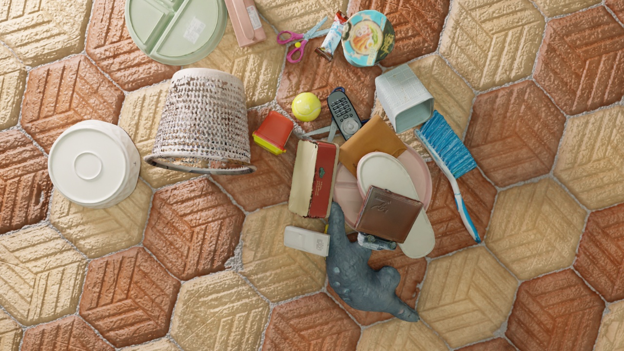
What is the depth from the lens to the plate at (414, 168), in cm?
102.9
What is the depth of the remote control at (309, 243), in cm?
100.5
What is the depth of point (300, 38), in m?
0.996
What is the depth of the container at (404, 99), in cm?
96.7
